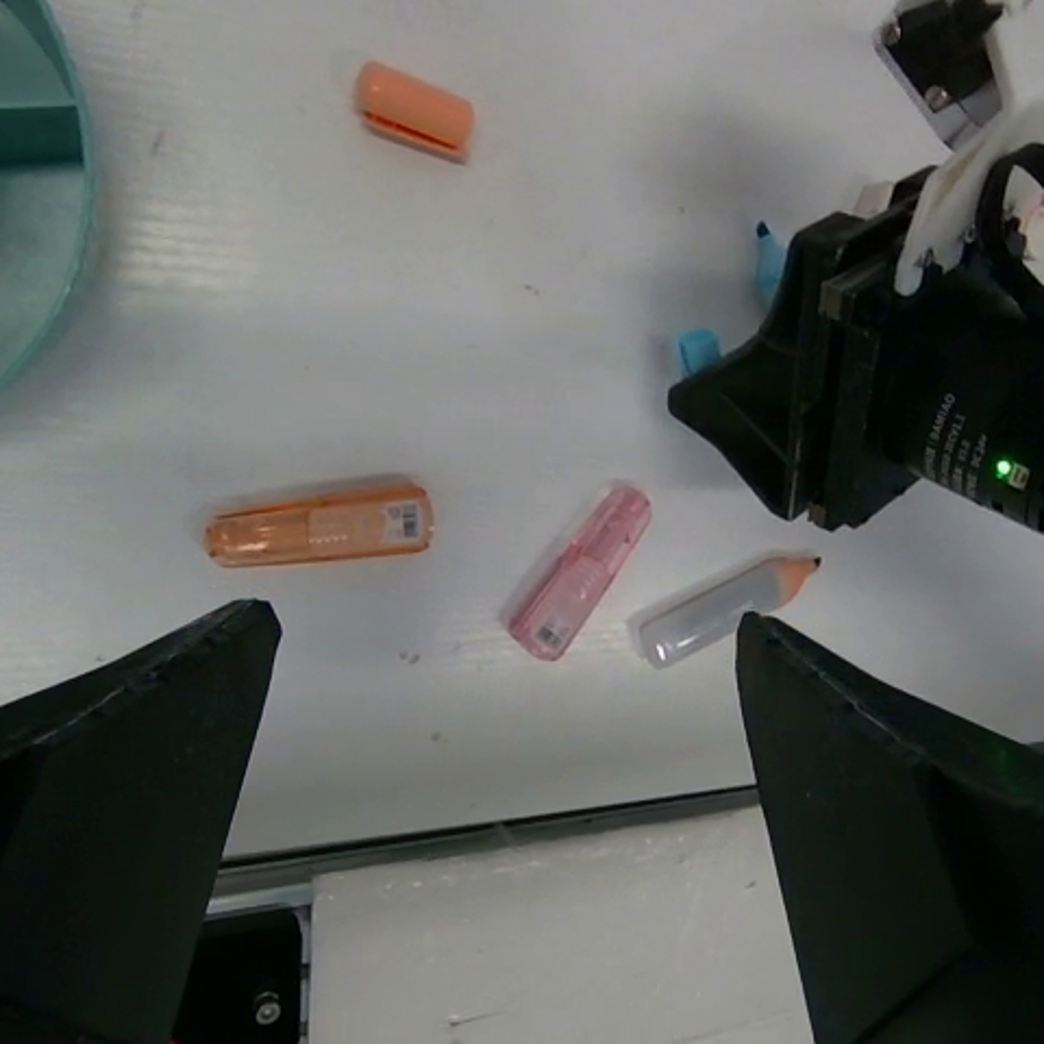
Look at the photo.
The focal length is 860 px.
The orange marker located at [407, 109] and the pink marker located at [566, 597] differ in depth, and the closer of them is the orange marker.
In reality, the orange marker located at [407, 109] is 0.020 m wide.
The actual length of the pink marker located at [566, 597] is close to 0.084 m.
